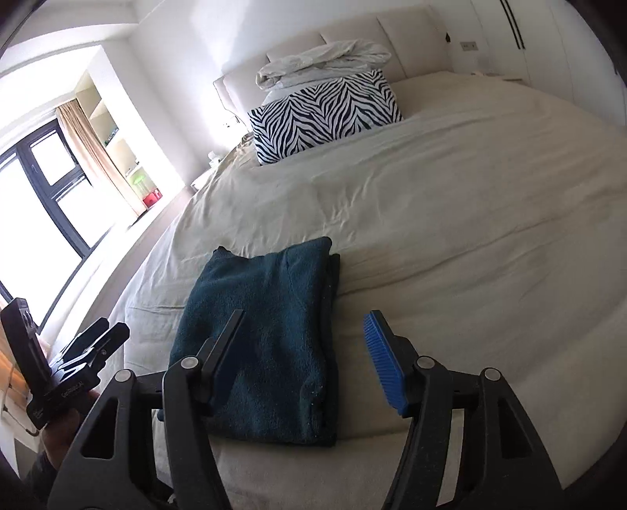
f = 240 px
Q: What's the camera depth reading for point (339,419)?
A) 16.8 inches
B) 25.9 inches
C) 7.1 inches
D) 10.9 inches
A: C)
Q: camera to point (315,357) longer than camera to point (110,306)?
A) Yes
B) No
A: B)
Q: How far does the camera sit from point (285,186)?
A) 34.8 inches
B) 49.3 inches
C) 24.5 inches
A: C)
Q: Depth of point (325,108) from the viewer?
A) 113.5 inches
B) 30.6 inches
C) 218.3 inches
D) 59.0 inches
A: B)
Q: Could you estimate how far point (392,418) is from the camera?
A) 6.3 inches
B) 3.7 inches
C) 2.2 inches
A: A)
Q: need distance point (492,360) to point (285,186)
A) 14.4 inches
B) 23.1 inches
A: B)
